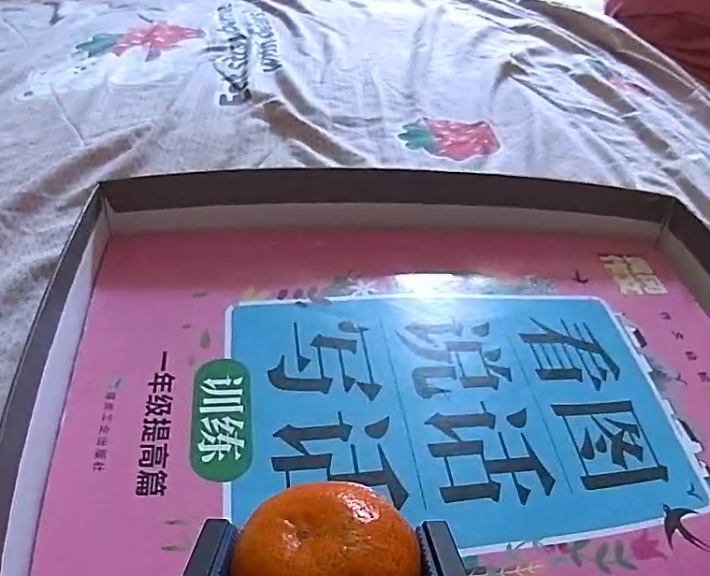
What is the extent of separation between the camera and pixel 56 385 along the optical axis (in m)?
0.176

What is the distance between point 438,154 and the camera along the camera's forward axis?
0.349 meters

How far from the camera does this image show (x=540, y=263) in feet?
0.872

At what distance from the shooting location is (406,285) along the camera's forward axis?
9.55 inches

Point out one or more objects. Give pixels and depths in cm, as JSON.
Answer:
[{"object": "shallow dark-rimmed box", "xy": [388, 186], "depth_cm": 26.9}, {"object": "pink book", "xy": [435, 382], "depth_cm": 20.1}, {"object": "mandarin", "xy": [327, 574], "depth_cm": 9.1}]

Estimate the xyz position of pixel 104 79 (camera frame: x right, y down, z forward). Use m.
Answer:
(-0.185, -0.166, 0.391)

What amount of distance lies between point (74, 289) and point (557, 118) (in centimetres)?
36.2

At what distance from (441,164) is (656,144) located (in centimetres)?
20.6

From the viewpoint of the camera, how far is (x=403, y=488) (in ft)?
0.548

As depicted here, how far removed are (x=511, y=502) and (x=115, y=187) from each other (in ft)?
0.685

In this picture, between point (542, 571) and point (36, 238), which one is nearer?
point (542, 571)

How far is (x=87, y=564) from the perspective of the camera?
5.33 inches

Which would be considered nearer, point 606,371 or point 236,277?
point 606,371

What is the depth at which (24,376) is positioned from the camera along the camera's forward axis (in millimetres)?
156

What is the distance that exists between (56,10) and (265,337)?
570 millimetres

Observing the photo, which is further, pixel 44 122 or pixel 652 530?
pixel 44 122

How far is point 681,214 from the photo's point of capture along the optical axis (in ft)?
0.930

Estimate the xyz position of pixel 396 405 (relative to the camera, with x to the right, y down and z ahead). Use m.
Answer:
(0.014, 0.039, 0.192)
